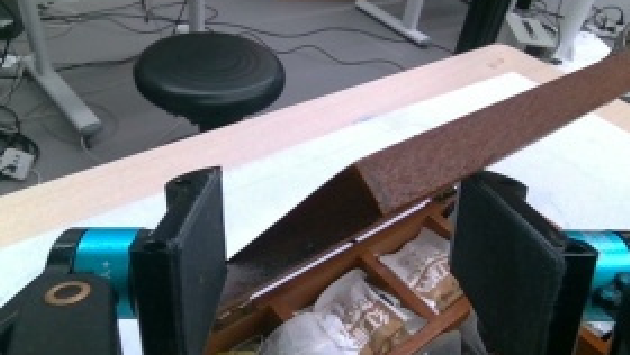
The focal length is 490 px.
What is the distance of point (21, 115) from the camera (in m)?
1.57

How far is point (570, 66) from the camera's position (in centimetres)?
223.6

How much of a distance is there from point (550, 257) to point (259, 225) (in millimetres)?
299

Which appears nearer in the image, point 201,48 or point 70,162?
point 201,48

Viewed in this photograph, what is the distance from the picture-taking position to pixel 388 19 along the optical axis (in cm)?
250.9

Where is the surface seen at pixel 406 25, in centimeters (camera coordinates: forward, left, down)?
(242.8, -44.0, -73.7)

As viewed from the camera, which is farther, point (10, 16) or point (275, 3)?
point (275, 3)

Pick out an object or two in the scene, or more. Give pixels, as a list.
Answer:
- brown hinged wooden lid (543,113)

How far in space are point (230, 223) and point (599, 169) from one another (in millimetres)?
364

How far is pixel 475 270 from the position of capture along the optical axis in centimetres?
10.0

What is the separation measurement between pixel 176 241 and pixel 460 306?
22.0cm

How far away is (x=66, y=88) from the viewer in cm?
159.0

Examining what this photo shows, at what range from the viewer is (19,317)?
6.2 centimetres

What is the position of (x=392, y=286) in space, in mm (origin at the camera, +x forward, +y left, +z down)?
(267, -42, 60)

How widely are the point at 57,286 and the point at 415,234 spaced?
25.9 cm

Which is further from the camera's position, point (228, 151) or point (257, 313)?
point (228, 151)

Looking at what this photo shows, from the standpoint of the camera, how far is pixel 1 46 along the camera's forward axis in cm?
183.2

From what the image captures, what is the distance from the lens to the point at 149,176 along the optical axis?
1.327 ft
